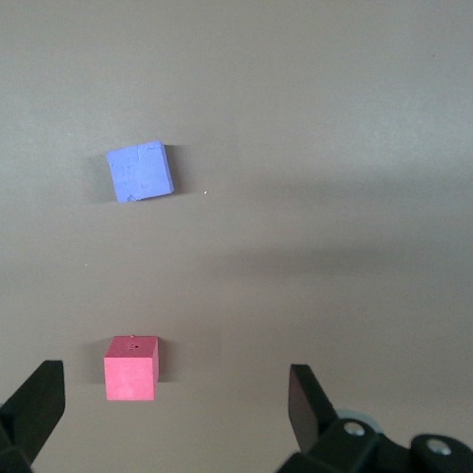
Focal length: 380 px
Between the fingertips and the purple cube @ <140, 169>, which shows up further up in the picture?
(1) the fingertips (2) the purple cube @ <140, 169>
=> 2
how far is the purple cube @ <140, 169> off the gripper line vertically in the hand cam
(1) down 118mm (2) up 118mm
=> 2
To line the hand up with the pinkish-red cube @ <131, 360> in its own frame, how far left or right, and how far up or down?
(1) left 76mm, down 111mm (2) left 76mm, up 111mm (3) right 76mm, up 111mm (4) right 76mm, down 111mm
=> 1
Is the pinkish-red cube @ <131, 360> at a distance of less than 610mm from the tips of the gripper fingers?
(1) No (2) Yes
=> 2
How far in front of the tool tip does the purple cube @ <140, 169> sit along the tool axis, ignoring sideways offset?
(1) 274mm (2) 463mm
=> 1
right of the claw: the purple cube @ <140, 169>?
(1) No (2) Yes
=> 1
